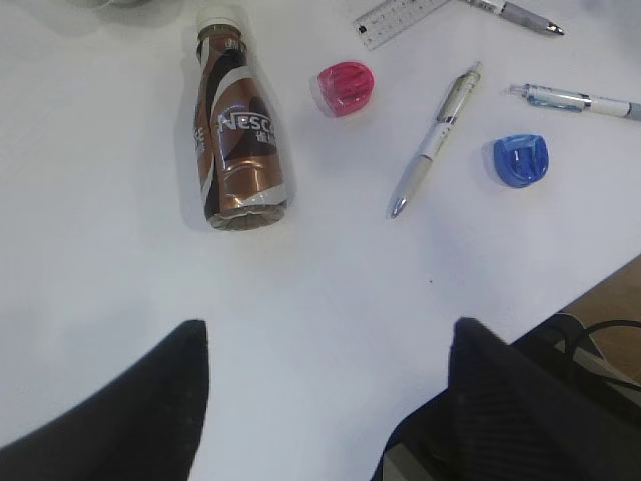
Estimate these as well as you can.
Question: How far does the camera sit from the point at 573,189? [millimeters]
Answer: Its depth is about 393 mm.

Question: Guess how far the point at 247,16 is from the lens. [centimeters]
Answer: Somewhere near 41.0 cm.

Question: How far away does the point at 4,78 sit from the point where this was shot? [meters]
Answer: It's 0.391 m away.

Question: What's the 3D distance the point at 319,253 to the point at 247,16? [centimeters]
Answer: They're about 20.6 cm apart.

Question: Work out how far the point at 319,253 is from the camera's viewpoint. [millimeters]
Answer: I'd estimate 376 mm.

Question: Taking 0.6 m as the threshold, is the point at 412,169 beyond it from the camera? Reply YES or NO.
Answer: NO

